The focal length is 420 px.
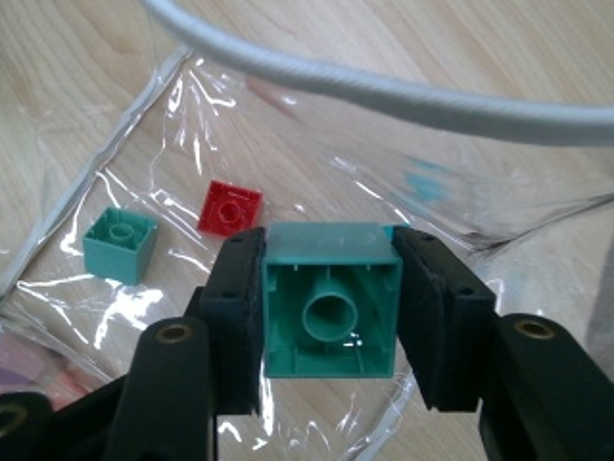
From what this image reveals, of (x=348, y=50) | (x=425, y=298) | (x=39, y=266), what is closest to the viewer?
(x=425, y=298)

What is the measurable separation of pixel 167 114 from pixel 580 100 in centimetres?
27.8

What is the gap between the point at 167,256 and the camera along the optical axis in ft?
0.848

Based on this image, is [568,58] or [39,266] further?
[568,58]

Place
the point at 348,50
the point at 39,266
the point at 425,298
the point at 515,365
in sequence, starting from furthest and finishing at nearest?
the point at 348,50 → the point at 39,266 → the point at 425,298 → the point at 515,365

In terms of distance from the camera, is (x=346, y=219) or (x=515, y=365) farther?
(x=346, y=219)

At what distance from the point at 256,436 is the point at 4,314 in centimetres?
17.2

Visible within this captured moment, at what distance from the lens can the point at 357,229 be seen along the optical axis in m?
0.122

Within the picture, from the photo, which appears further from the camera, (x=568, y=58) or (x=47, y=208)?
(x=568, y=58)

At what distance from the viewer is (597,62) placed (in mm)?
292

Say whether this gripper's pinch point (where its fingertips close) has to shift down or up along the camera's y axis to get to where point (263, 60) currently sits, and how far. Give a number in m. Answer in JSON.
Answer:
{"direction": "up", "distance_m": 0.035}

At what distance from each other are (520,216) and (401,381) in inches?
5.14

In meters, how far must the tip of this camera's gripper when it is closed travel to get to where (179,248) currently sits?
0.170

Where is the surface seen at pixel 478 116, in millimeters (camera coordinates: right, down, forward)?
(25, -17, 62)

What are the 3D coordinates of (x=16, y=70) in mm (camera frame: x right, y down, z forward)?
(-196, -108, 271)

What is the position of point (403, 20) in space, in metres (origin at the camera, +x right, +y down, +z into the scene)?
(0.067, -0.145, 0.290)

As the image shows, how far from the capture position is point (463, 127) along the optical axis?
0.064m

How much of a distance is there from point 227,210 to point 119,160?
8.4 cm

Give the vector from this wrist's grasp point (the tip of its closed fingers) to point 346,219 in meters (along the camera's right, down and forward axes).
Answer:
(0.020, -0.015, 0.155)

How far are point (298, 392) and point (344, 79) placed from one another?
0.223 m

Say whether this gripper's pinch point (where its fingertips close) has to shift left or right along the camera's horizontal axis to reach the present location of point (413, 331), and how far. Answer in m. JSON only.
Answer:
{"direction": "right", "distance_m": 0.018}

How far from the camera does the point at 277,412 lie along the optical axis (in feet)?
0.816

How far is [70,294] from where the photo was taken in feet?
0.827

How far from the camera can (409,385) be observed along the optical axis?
252mm

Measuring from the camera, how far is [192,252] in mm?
259

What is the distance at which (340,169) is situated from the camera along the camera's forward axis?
272 millimetres

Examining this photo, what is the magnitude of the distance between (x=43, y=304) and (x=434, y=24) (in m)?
0.317
